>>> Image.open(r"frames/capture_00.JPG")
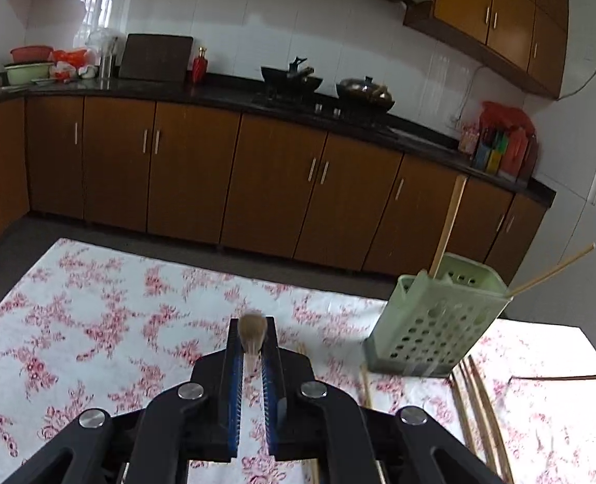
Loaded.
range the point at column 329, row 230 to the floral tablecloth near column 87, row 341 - 1.37 m
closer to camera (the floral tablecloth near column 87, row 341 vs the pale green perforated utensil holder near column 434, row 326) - the floral tablecloth
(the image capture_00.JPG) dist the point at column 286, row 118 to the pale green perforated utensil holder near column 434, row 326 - 1.16 m
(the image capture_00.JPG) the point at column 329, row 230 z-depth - 1.57 m
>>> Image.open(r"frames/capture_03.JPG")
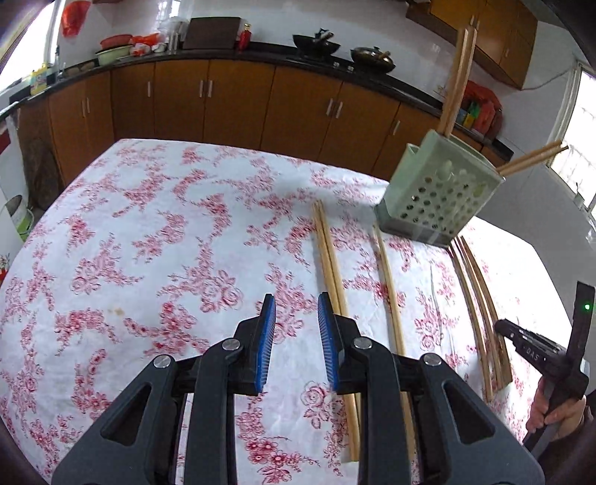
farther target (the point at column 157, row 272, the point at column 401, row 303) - the point at column 401, row 303
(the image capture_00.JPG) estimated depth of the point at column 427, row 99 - 1.81 m
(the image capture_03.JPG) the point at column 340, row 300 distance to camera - 0.19 m
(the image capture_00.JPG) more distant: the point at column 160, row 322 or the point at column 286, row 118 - the point at column 286, row 118
